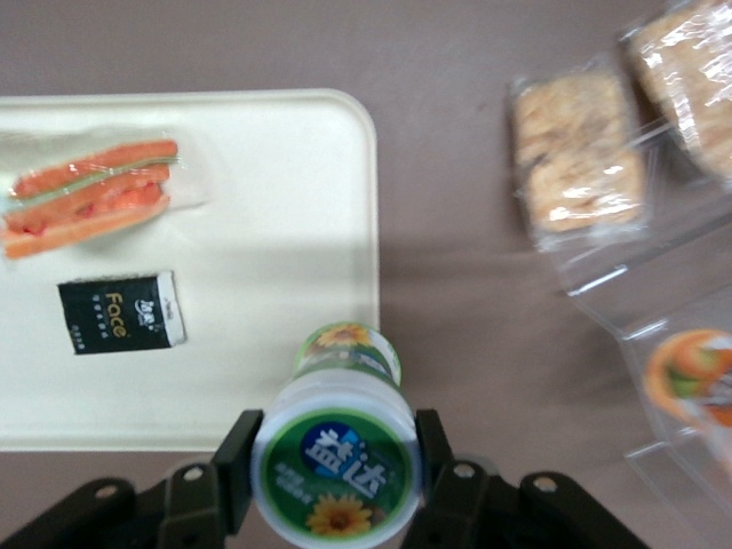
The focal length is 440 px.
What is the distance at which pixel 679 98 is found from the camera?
0.26 m

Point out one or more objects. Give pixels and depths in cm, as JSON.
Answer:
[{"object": "green gum", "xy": [339, 463], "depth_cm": 12.9}, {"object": "tray", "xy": [297, 229], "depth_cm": 32.2}]

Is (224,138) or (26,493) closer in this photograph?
(224,138)

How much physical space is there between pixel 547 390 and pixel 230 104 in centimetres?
31.8

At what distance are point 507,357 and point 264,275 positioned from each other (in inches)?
7.69

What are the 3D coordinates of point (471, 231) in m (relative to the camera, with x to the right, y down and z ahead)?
(0.073, -0.032, 0.319)

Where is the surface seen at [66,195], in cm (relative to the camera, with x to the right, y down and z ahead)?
(-18.3, -4.8, 26.3)

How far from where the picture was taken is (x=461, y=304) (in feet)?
1.09

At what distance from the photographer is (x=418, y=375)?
345 mm

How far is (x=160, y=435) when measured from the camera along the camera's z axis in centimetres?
36.3

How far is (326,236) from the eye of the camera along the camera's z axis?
322 mm

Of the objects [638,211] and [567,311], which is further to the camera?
[567,311]

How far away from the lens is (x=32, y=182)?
25.6 cm

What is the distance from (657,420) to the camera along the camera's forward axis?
1.137 feet

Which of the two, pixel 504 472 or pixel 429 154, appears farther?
pixel 504 472

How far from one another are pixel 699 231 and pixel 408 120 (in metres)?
0.22

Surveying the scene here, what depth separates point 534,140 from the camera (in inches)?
10.61

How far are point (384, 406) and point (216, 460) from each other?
48mm
